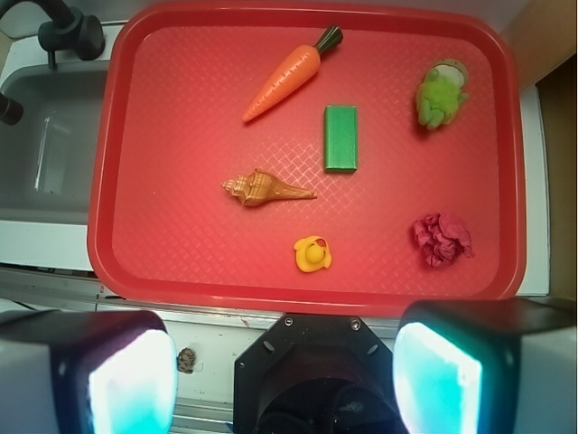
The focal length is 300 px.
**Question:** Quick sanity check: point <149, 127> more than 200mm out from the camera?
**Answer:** Yes

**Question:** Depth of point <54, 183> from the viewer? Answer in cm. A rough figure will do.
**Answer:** 29

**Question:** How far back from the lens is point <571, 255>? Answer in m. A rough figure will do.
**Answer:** 0.25

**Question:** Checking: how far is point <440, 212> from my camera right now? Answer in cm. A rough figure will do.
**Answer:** 27

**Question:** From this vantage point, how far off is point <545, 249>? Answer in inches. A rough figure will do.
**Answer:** 11

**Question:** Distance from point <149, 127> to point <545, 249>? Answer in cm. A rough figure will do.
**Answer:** 40

